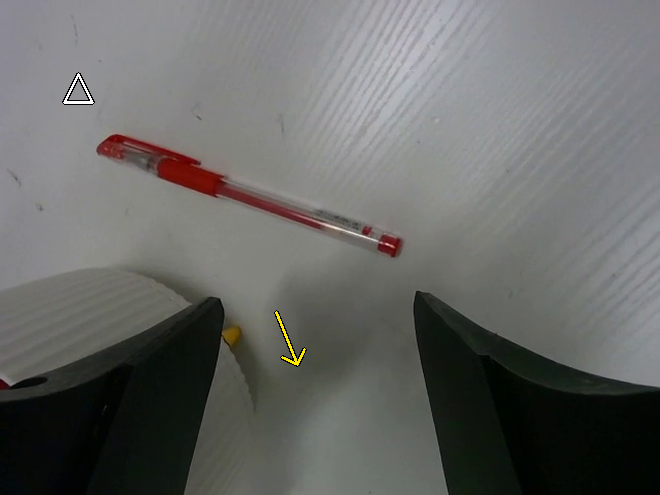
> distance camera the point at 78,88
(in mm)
197 mm.
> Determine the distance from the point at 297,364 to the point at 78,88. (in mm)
It comes to 172 mm.
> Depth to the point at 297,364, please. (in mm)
Depth: 200 mm.
